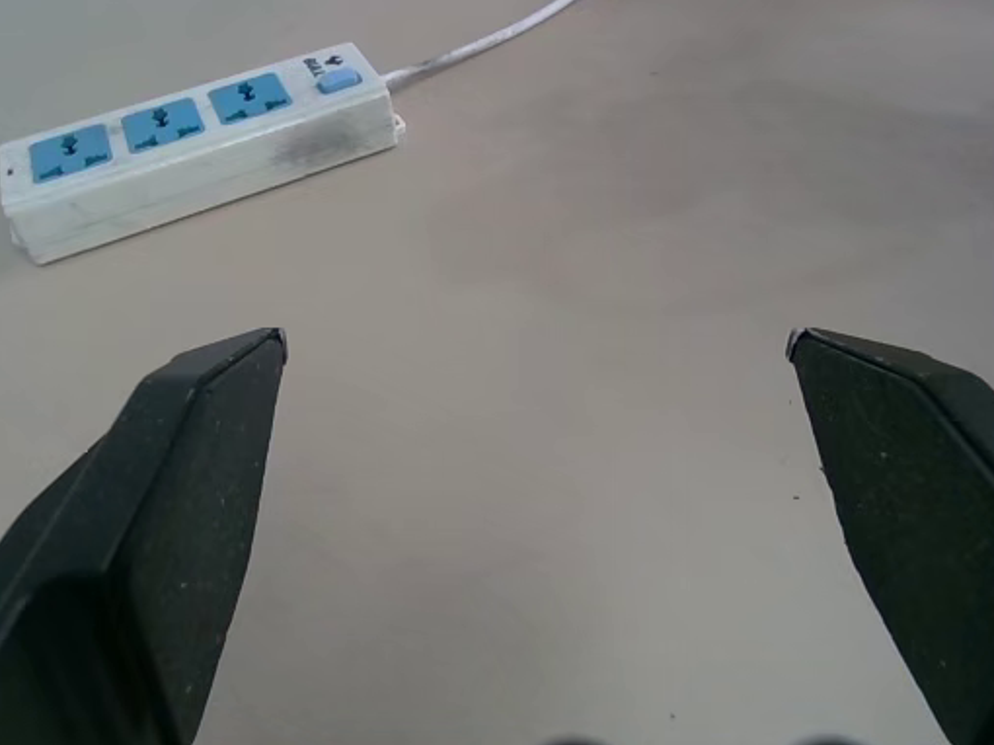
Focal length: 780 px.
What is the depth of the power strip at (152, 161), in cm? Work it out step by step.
True span ≈ 17.3 cm
Endpoints: (5, 209), (384, 88)
Span in the image = √((384 − 5)² + (209 − 88)²) = 398 px
Depth = focal length × true span ÷ span in the image = 780 × 17.3 ÷ 398 = 33.9 cm
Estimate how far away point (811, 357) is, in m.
0.095
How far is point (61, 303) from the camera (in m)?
0.318
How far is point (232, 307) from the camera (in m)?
0.311
